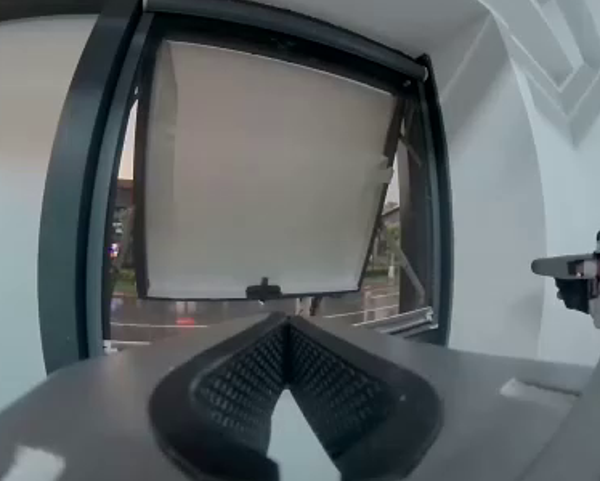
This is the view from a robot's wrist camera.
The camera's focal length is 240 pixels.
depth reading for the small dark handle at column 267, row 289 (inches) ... 33.5
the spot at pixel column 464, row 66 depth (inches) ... 21.2
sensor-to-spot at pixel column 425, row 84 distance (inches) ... 25.7
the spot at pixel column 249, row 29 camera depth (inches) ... 17.4
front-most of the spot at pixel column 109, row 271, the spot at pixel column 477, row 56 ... spot at pixel column 109, row 271
